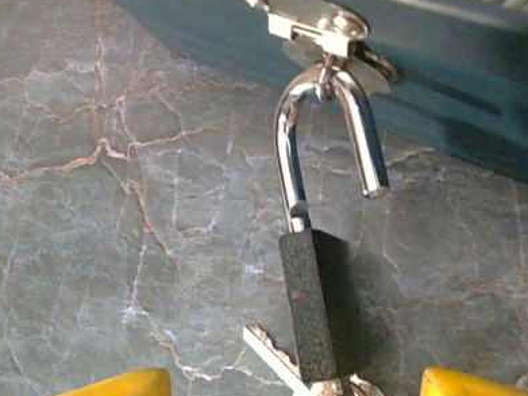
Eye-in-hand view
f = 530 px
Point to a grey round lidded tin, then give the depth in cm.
This photo doesn't show any grey round lidded tin.
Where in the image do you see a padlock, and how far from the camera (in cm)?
[312, 296], 10.9 cm
